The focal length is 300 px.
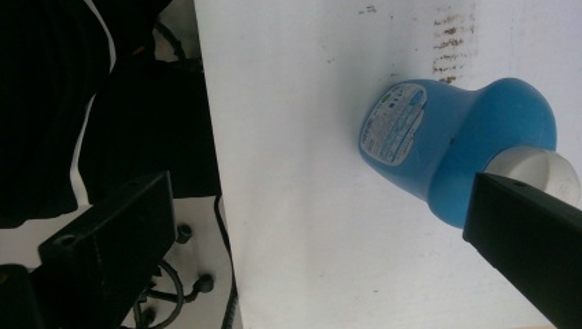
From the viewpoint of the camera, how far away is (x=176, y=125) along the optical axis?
40.0 centimetres

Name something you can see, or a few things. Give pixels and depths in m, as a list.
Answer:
- white cap [542, 167]: 0.135 m

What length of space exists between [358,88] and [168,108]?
0.834ft

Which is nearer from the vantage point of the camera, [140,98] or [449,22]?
[449,22]

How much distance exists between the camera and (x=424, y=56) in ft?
0.941

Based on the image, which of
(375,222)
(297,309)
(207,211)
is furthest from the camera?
(207,211)

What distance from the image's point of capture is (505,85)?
6.59 inches

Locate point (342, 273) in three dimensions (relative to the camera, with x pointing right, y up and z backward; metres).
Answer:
(0.062, -0.127, -0.348)

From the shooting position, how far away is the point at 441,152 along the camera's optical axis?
177mm

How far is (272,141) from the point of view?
1.000ft

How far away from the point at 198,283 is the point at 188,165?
2.638ft

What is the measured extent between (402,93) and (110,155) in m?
0.346

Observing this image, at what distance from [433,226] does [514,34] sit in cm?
20.9

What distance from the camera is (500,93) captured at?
166mm

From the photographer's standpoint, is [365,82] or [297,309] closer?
[365,82]

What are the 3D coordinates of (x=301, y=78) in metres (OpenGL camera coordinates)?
(0.011, 0.084, -0.289)

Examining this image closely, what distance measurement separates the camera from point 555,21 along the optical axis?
0.926 ft

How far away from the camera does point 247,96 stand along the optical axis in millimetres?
292
